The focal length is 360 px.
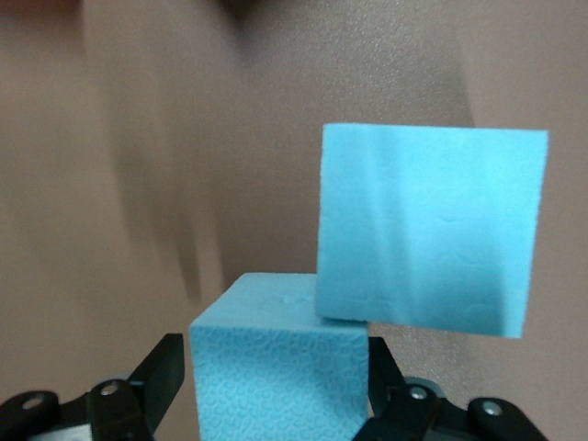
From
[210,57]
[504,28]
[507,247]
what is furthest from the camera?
[210,57]

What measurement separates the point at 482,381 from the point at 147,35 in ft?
0.745

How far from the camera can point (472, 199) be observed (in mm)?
99

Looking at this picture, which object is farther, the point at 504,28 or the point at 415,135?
the point at 504,28

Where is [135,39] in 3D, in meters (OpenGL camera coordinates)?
(-0.077, 0.088, -0.168)

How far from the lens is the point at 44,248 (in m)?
0.195

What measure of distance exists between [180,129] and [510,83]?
14.6 centimetres

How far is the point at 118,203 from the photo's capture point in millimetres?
183

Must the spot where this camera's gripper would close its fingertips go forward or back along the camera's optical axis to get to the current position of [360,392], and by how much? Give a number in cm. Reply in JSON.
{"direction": "back", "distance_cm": 5.4}

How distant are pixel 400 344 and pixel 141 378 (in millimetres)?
114

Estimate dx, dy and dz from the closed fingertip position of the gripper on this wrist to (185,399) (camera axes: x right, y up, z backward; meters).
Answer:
(-0.051, -0.034, -0.031)

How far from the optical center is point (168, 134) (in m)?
0.173

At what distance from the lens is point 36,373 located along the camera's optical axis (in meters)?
0.210

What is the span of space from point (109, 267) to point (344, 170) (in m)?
0.148

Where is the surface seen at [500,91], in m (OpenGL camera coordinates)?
(0.084, 0.055, -0.145)

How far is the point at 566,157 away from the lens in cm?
14.5

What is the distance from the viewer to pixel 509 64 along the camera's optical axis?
14.3cm

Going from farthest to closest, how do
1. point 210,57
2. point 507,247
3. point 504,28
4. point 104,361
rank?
point 104,361 → point 210,57 → point 504,28 → point 507,247

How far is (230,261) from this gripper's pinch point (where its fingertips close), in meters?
0.051

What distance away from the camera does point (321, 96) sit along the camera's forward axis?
0.158 metres

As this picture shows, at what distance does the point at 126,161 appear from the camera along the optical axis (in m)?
0.179

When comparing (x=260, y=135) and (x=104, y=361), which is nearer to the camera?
(x=260, y=135)

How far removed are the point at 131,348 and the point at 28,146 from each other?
0.122m

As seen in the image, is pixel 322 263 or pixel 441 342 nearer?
pixel 322 263

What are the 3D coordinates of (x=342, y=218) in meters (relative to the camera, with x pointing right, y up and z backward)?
(0.013, 0.002, -0.106)

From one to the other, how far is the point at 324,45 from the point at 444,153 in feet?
0.279

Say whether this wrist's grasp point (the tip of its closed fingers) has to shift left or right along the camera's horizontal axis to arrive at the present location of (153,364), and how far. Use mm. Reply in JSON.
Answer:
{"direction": "left", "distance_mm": 41}
